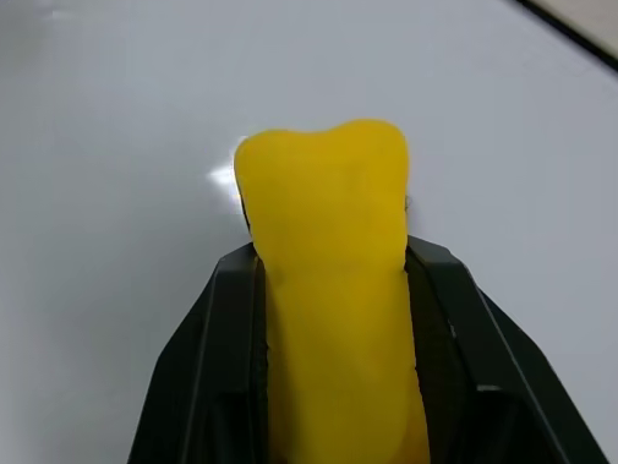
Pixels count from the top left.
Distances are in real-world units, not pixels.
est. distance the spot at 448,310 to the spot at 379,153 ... 4 cm
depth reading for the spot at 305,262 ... 9 cm
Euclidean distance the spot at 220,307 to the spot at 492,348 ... 4 cm
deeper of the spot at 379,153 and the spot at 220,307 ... The spot at 379,153
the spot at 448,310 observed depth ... 7 cm
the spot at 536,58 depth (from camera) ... 12 cm
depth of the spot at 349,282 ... 9 cm
